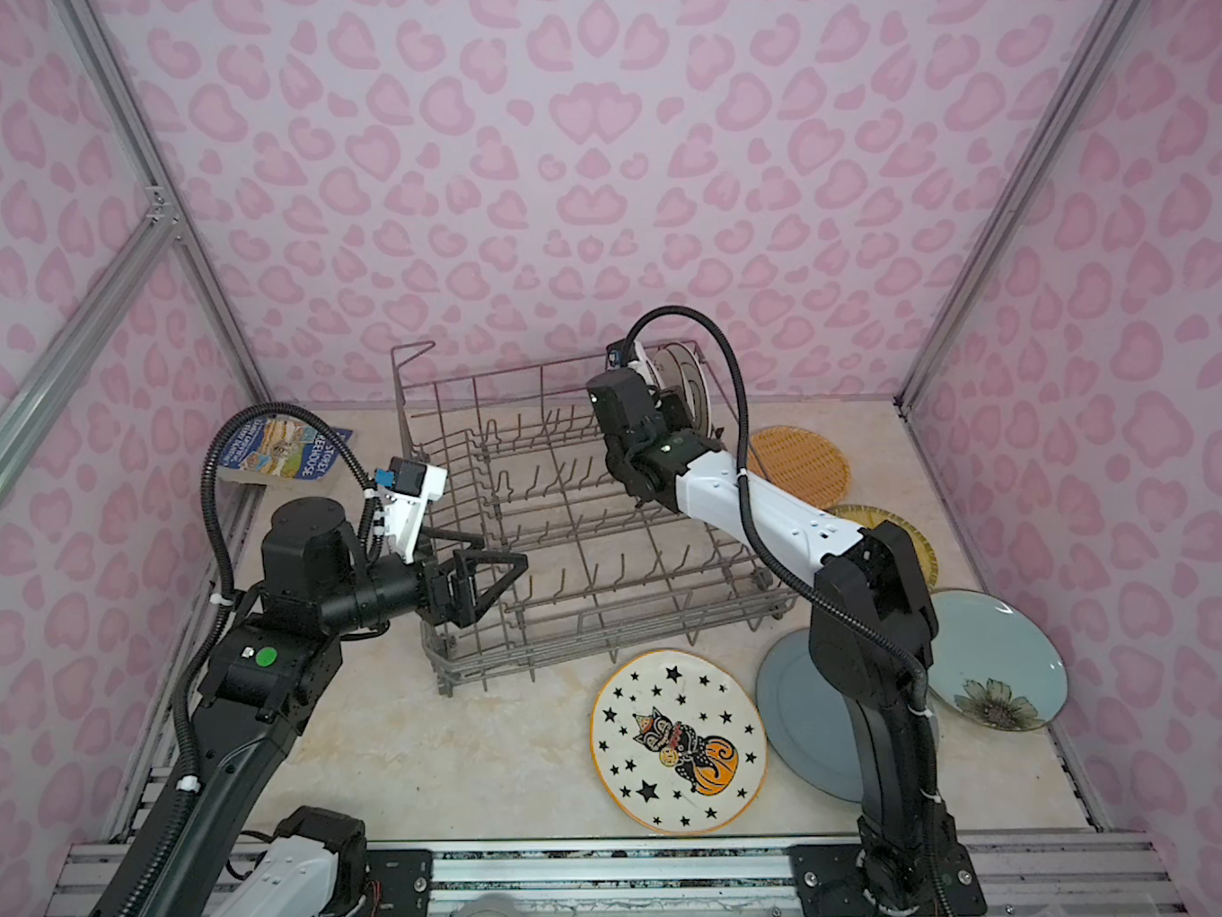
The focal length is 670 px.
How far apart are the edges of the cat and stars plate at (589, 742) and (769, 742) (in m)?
0.222
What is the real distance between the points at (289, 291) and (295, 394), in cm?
23.6
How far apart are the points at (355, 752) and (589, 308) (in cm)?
74.4
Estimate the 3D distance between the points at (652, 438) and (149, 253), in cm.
69.0
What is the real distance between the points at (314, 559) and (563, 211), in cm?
67.5
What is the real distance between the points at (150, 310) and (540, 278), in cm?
56.5
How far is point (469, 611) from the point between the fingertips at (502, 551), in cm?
10.1
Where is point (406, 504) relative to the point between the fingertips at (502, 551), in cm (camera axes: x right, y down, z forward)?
-8.2, -5.1, -6.5
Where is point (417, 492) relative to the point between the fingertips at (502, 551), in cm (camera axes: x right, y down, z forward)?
-7.2, -6.2, -6.9
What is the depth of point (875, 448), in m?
1.179
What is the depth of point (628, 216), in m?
0.996
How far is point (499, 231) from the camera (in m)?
1.008
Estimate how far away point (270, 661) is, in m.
0.501
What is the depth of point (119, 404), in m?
0.875
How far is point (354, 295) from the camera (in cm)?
108.6
